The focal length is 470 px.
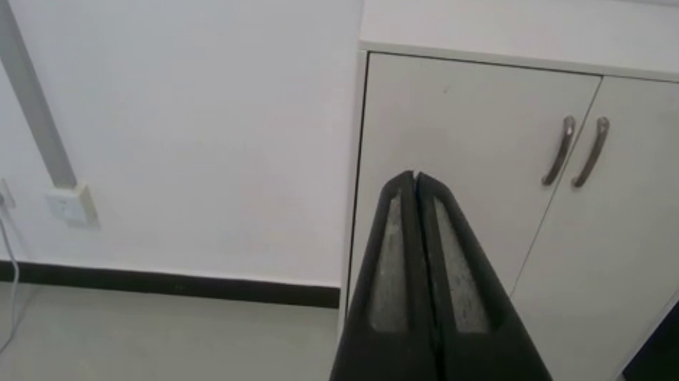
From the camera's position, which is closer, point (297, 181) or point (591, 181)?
point (591, 181)

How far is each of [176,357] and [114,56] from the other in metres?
0.562

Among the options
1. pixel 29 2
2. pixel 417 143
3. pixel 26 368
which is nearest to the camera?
pixel 417 143

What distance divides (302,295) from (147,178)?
15.20 inches

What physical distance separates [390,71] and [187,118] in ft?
1.487

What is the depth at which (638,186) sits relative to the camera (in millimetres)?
491

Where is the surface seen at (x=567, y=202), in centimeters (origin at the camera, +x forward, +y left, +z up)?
(51.0, -25.5, -1.3)

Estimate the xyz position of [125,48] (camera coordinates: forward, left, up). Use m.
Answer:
(0.712, 0.307, 0.205)

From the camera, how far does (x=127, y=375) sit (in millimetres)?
899

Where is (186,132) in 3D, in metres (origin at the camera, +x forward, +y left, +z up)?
(0.793, 0.249, 0.093)

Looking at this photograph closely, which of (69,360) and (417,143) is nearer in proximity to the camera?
(417,143)

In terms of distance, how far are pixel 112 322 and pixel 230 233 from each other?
32.1 centimetres

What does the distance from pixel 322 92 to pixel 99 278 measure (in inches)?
25.72

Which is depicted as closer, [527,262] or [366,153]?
[366,153]

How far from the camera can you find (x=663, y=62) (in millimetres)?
429

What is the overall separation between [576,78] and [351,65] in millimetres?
339

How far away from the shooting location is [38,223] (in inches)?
37.41

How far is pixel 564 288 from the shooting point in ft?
1.960

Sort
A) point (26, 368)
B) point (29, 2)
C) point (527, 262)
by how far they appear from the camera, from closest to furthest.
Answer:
point (527, 262) → point (29, 2) → point (26, 368)

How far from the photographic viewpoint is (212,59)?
28.07 inches

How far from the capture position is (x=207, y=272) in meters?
0.994

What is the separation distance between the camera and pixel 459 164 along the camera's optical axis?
0.485 meters

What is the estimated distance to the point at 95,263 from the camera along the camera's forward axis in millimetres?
1004
